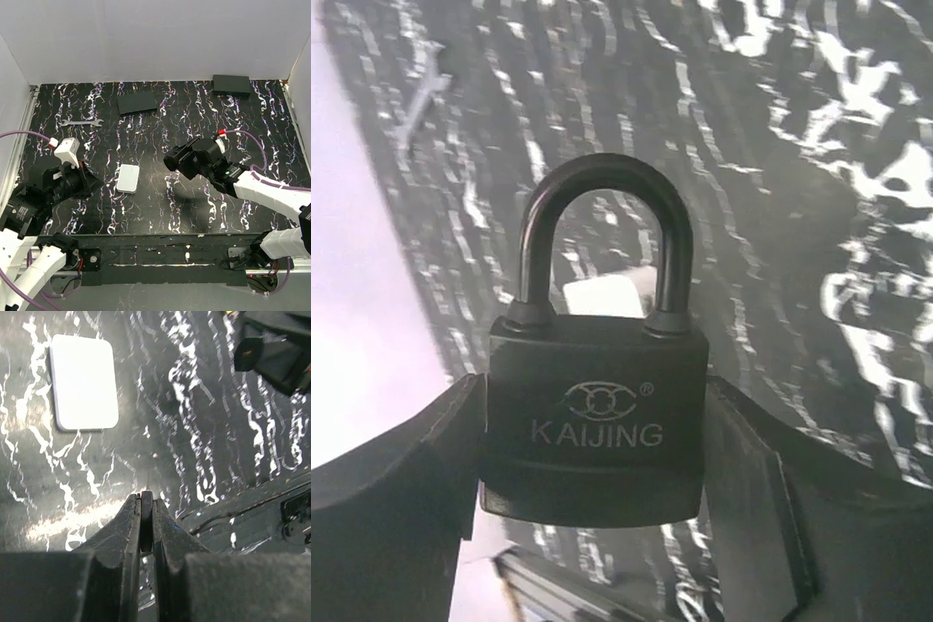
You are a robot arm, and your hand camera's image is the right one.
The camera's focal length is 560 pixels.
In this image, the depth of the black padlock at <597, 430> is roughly 13.2 centimeters.
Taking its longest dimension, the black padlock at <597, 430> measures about 9.0 centimeters.
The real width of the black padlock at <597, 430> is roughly 5.1 centimeters.
